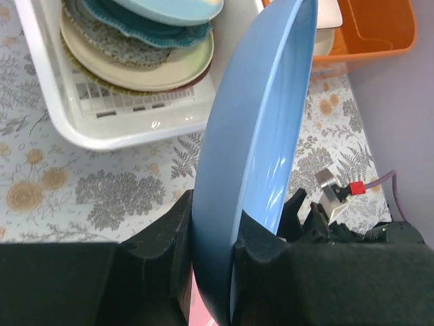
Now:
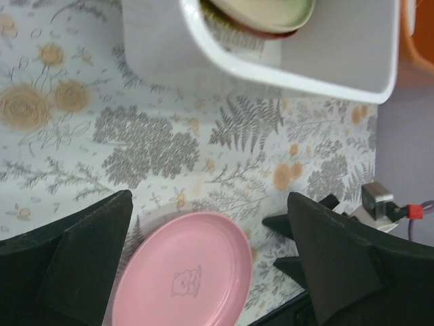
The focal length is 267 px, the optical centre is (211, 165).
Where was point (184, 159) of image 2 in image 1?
[152, 197]
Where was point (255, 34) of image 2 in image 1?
[167, 92]
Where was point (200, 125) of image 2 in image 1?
[159, 167]
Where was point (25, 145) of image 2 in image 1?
[30, 219]
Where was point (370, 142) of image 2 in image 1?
[353, 125]
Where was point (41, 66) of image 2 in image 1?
[30, 165]
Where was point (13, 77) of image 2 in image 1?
[14, 179]
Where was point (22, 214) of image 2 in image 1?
hidden
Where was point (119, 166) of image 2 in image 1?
[100, 216]
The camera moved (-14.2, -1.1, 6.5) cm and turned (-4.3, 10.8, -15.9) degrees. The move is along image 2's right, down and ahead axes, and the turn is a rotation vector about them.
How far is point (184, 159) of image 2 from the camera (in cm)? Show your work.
Match in image 1: (152, 197)
Lens distortion: small
With the camera's turn undone = (152, 197) rotated by (4.3, -10.8, 15.9) degrees = (93, 153)
Shift in x = 93 - 184 = -91 px
Pixels from centre = 93 - 211 = -118 px
Depth = (focal length × move right - pixels from centre × move ahead) / shift = (267 × (-14.2) - (-118) × 6.5) / (-91) = (-3791.4 - (-767)) / (-91) = -3024.4 / (-91) = 33.2 cm
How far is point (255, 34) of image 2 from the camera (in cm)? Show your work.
Match in image 1: (167, 92)
Lens distortion: small
With the camera's turn undone = (167, 92) rotated by (4.3, -10.8, 15.9) degrees = (138, 49)
Shift in x = 138 - 255 = -117 px
Pixels from centre = 138 - 211 = -73 px
Depth = (focal length × move right - pixels from centre × move ahead) / shift = (267 × (-14.2) - (-73) × 6.5) / (-117) = (-3791.4 - (-474.5)) / (-117) = -3316.9 / (-117) = 28.3 cm
